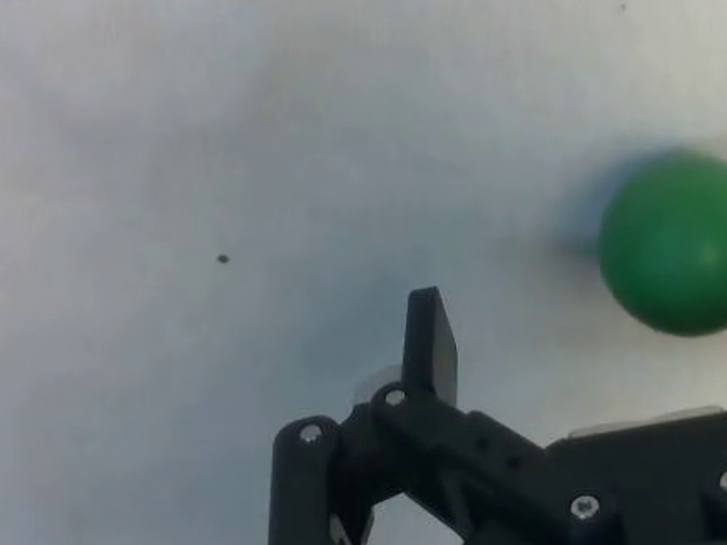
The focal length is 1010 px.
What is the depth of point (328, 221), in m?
0.270
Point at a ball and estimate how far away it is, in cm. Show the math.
Pixel: (689, 244)
Edges: (655, 328), (720, 159)
Size in pixels = √((720 − 655)² + (328 − 159)²) = 181 px
Actual size ≈ 4.1 cm
Distance from the camera = focal length × actual size ÷ size in pixels = 1010 × 4.1 ÷ 181 = 22.9 cm
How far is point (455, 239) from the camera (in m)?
0.272
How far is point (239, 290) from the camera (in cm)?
28.6
